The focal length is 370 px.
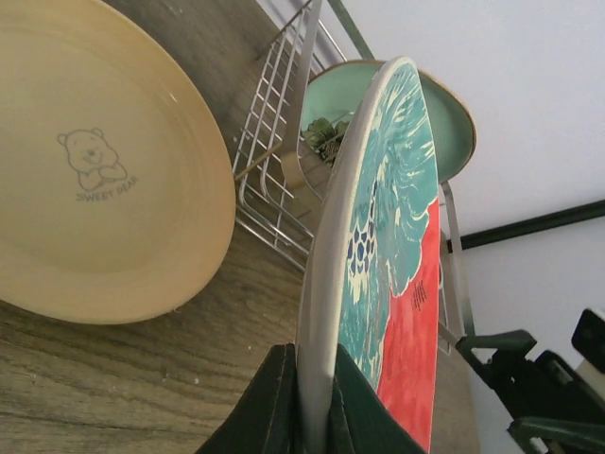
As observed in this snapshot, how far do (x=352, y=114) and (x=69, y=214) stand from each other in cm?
30.9

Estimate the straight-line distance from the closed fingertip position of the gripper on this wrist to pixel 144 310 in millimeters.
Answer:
148

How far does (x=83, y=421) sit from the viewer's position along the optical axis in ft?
0.657

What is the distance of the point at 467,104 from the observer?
63.3 cm

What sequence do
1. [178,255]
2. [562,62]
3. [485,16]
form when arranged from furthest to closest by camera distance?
[562,62] > [485,16] > [178,255]

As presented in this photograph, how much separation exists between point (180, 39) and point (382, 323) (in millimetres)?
325

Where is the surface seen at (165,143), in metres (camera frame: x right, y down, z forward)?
(-0.102, -0.063, 0.269)

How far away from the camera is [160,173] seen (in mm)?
263

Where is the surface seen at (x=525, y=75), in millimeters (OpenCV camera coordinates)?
(345, -244, 577)

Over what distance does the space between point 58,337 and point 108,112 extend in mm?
142

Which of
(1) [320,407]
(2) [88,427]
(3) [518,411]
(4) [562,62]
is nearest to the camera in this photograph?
(1) [320,407]

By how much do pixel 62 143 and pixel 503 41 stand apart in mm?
580

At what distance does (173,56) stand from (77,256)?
0.220 metres

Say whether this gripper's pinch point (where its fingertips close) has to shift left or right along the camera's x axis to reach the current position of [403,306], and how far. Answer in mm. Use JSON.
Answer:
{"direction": "right", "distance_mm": 56}

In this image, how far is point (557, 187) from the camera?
80.9 cm

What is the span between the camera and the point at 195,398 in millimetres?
259

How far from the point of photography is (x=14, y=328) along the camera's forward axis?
0.187 m

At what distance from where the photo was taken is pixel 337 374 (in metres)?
0.073

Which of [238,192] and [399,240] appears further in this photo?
[238,192]

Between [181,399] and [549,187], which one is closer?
[181,399]

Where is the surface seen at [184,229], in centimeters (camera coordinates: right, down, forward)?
(-8.6, -0.1, 26.2)

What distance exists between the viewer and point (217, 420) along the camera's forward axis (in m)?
0.269

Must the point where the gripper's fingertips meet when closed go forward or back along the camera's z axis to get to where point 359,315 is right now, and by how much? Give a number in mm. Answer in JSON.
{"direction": "forward", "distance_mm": 71}

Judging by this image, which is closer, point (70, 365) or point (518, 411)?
point (70, 365)

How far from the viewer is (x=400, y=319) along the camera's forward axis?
0.214 m

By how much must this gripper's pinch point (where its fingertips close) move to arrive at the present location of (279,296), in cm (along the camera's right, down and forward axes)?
(-2.7, 3.1, 27.1)

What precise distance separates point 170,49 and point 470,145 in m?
0.308
